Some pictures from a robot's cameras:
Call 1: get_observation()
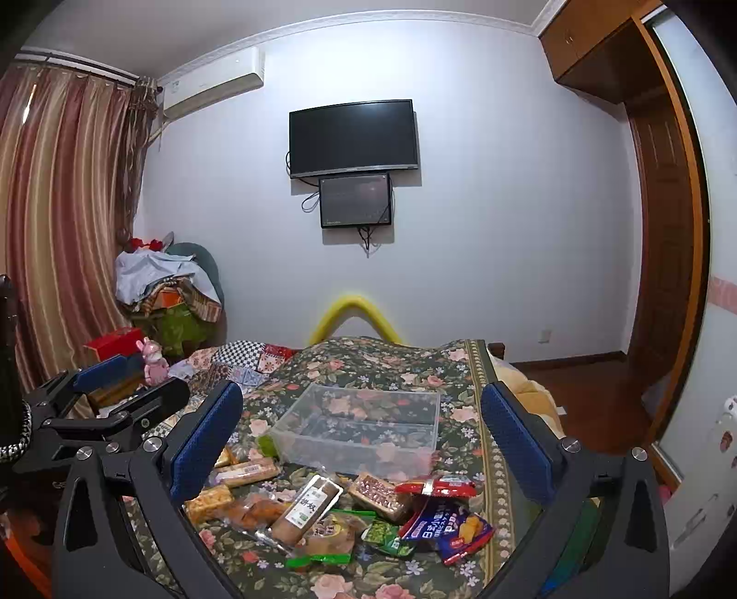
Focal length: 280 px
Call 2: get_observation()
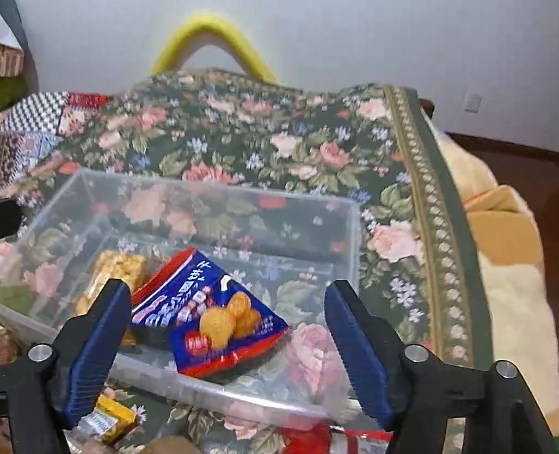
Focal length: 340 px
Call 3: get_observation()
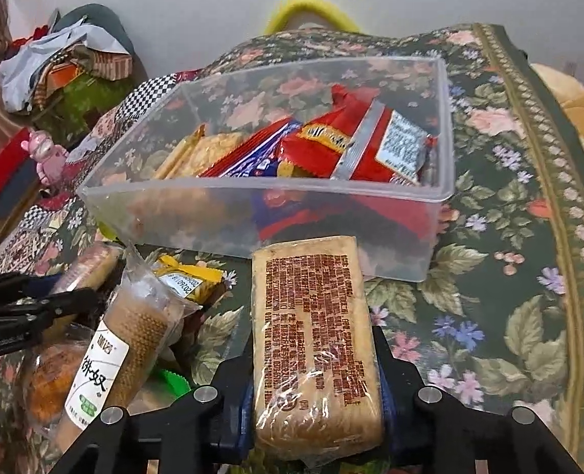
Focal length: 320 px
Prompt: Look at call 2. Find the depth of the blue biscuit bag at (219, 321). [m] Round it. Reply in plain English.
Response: 0.2 m, roughly.

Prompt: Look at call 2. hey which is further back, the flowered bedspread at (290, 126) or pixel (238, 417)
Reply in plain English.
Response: That's the flowered bedspread at (290, 126).

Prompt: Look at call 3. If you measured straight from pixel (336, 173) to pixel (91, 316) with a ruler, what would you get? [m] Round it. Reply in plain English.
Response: approx 0.2 m

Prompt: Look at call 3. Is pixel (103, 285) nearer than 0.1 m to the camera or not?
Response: No

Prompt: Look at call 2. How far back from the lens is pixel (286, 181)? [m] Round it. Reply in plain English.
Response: Close to 0.4 m.

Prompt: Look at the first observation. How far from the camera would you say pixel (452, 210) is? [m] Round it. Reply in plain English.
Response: It's about 1.5 m away.

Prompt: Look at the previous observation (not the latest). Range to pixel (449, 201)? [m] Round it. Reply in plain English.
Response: Around 0.3 m.

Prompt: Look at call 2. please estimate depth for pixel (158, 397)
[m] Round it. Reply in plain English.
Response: Around 0.2 m.

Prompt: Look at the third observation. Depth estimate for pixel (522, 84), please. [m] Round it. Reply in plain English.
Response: Around 0.3 m.

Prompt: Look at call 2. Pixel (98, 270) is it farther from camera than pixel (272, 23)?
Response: No

